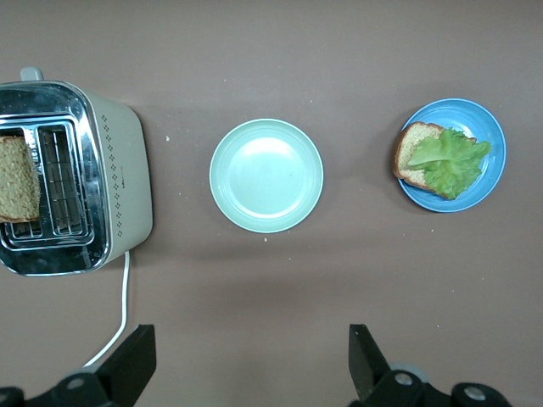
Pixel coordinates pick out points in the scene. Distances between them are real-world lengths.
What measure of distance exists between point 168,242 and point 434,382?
0.595 metres

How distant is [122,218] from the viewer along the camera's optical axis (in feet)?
1.514

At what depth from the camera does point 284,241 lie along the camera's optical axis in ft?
2.003

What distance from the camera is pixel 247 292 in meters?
0.623

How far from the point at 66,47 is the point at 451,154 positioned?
67.4cm

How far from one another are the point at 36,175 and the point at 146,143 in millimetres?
198

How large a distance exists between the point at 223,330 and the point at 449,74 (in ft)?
2.051

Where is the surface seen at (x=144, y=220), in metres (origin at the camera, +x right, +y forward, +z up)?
(-0.217, 0.550, -0.022)

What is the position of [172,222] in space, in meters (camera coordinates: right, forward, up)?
(-0.186, 0.603, -0.029)

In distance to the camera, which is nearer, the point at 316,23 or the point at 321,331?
the point at 316,23

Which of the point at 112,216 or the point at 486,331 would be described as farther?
the point at 486,331

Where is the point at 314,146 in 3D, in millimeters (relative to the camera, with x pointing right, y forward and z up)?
(69, 563, 104)

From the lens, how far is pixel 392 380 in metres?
0.104

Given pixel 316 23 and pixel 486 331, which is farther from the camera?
pixel 486 331

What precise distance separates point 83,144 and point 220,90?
0.253 meters

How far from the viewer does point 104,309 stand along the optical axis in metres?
0.624

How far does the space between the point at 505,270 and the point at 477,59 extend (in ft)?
1.293

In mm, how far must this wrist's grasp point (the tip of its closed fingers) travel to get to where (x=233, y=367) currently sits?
548

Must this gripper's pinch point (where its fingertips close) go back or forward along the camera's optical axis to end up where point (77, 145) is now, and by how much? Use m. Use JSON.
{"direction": "forward", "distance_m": 0.241}

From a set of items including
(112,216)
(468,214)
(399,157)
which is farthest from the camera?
(468,214)

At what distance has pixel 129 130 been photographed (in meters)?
0.510

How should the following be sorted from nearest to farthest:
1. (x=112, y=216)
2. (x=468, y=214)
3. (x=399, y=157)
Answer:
1. (x=112, y=216)
2. (x=399, y=157)
3. (x=468, y=214)

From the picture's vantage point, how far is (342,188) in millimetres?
599

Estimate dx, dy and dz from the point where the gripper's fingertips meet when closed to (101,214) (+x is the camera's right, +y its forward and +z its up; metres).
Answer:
(-0.212, 0.256, 0.052)

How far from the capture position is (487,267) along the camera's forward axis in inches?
24.50

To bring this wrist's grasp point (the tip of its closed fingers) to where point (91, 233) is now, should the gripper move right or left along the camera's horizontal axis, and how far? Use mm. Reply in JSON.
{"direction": "left", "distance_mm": 226}

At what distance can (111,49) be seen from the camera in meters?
0.560
